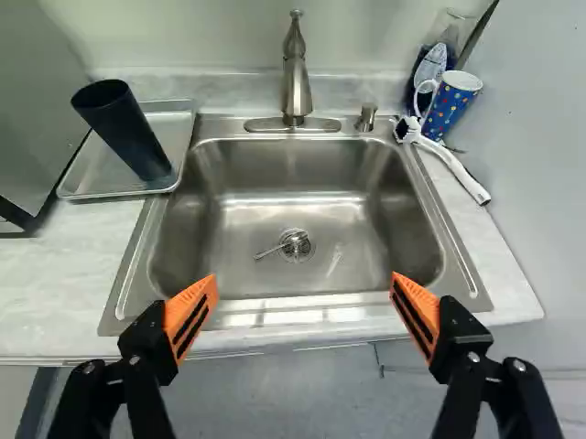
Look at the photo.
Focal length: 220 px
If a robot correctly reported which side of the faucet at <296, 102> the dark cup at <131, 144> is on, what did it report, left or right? left
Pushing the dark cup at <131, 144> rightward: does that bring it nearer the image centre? yes
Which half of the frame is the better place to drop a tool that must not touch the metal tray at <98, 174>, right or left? right
